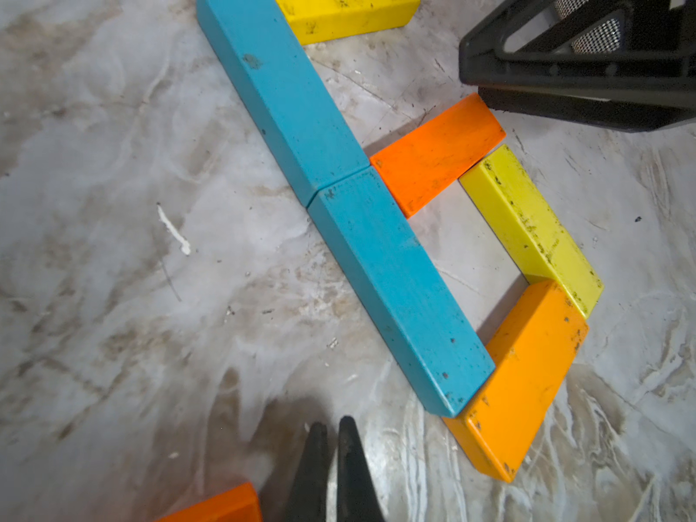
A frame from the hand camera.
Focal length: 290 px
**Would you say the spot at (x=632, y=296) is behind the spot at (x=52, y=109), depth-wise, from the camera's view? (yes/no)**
Yes.

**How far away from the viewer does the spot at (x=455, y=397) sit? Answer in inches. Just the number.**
4.1

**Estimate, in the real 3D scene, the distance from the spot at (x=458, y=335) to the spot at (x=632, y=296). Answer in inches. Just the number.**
6.4

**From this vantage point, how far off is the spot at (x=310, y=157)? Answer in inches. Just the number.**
4.2

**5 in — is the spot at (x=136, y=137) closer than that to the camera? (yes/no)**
Yes.

